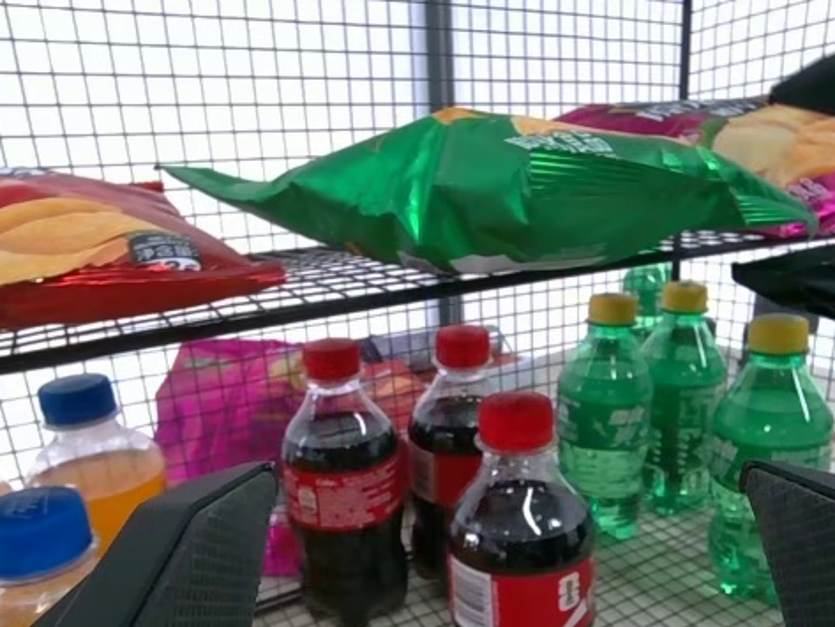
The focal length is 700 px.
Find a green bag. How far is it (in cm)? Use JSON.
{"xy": [468, 191], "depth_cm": 19.9}
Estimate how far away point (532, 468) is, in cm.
28.4
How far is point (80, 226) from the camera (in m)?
0.170
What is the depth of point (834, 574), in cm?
8.2
